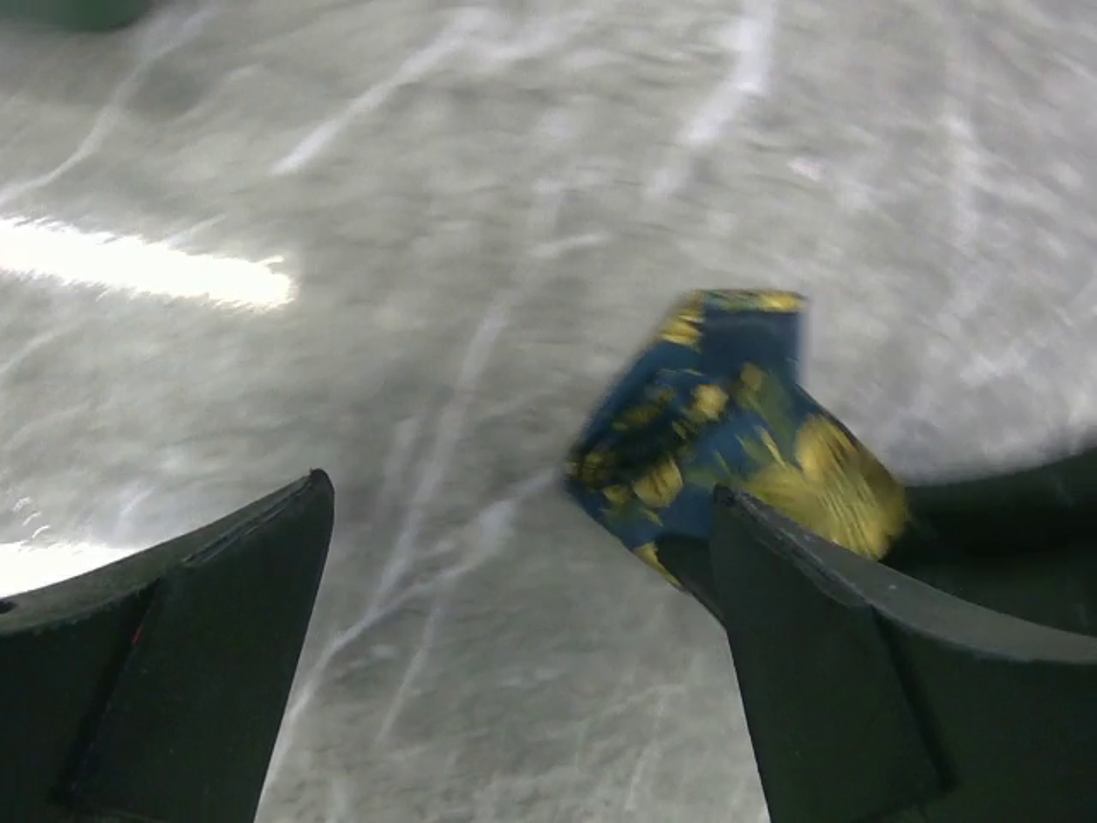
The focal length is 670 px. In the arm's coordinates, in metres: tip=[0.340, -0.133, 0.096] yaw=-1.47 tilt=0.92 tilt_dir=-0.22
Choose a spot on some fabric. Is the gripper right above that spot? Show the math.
Fabric: pixel (710, 410)
Spot straight below the gripper: (437, 462)
Error right in the picture ≈ 0.065 m
Error up in the picture ≈ 0.019 m
Picture right, in the arm's axes = (cos(yaw), sin(yaw)) = (cos(-1.47), sin(-1.47)) = (0.101, -0.995)
Picture up, in the arm's axes = (-sin(yaw), cos(yaw)) = (0.995, 0.101)
Move = error right · picture right + error up · picture up = 0.065 · (0.101, -0.995) + 0.019 · (0.995, 0.101) = (0.025, -0.063) m
Target = tip + move = (0.340, -0.133) + (0.025, -0.063) = (0.365, -0.196) m
Distance to move = √(0.025² + (-0.063)²) = 0.068 m
Lined up (within 0.02 m)? 0.068 ≥ 0.02, so no
